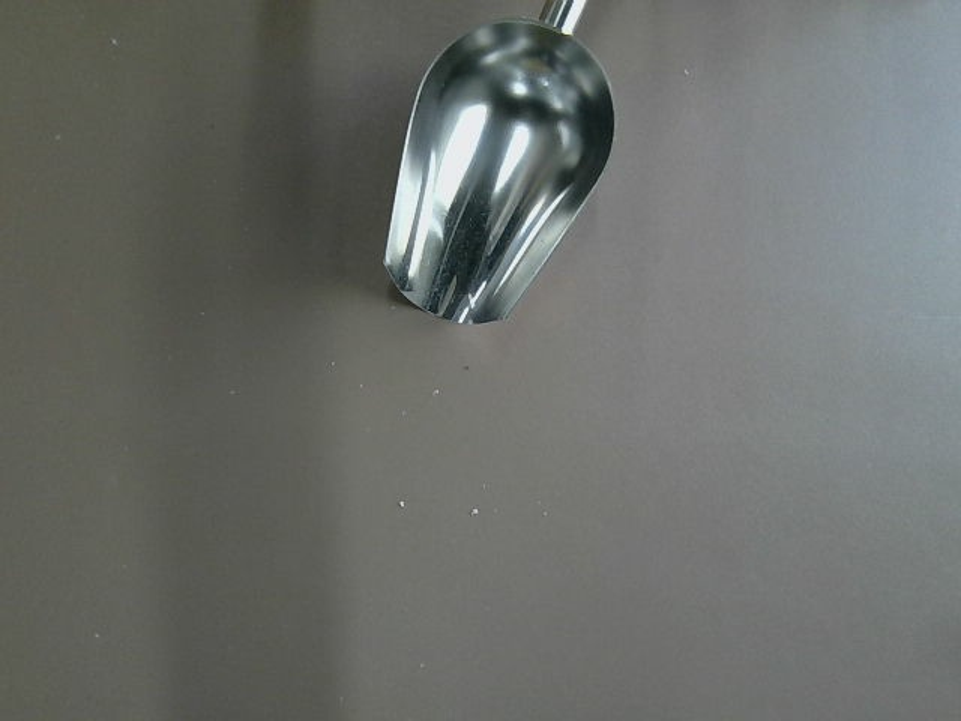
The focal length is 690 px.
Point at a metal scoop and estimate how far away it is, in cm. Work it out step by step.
Location: (500, 187)
Edge pixels: (407, 133), (596, 180)
Apparent size = √((596 − 407)² + (180 − 133)²) = 195 px
Actual size ≈ 9.5 cm
Depth = focal length × actual size ÷ apparent size = 690 × 9.5 ÷ 195 = 33.6 cm
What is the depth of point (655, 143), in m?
0.377
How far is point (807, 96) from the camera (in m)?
0.383
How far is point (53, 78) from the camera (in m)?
0.355
